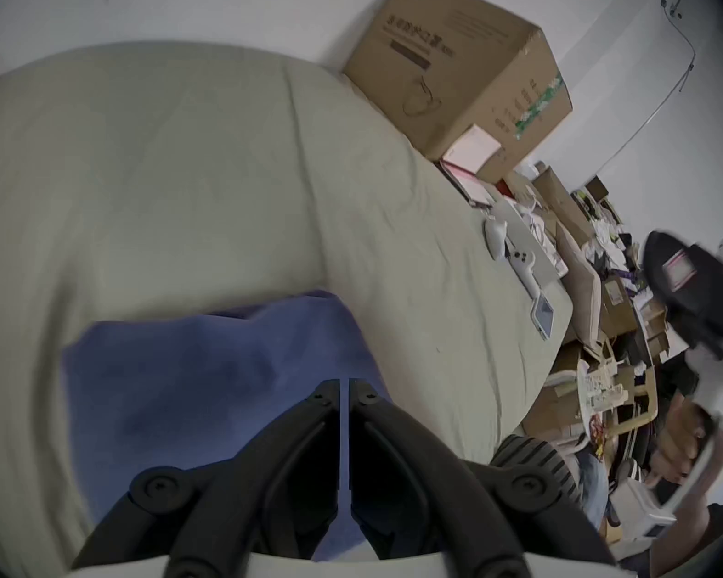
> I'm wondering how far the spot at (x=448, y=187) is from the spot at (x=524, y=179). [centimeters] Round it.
98
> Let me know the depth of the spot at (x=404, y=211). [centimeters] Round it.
41
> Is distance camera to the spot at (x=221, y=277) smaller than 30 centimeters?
Yes
